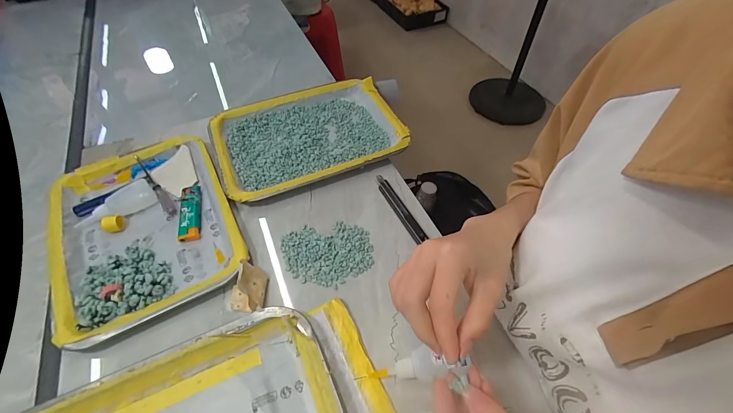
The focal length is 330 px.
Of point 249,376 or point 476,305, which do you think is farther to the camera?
point 249,376

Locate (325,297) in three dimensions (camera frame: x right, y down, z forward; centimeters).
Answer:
(-4.5, 9.8, 35.7)

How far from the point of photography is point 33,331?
34.4cm

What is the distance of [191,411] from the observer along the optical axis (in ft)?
0.945

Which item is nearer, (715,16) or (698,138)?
(698,138)

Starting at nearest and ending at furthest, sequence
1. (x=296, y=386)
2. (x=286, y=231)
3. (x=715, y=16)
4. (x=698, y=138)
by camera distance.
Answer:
(x=698, y=138) < (x=715, y=16) < (x=296, y=386) < (x=286, y=231)

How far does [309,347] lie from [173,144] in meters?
0.376

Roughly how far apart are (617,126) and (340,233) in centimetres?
28.2

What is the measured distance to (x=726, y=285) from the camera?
0.509ft

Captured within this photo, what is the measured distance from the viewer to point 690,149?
6.56 inches

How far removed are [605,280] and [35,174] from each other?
710mm

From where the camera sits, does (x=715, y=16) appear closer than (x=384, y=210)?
Yes

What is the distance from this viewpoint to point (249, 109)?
21.47 inches

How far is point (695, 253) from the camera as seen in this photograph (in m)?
0.168

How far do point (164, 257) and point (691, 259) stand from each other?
0.462 m

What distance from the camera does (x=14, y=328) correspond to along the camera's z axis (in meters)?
0.349

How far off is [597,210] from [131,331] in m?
0.421

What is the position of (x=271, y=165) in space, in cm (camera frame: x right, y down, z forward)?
(-13.1, -5.7, 46.1)

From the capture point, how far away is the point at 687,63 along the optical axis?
191 mm

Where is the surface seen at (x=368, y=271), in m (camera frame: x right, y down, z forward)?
(0.002, 0.073, 0.373)

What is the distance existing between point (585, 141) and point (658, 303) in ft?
0.392

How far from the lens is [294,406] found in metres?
0.291

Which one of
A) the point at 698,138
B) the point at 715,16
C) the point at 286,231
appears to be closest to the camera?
the point at 698,138
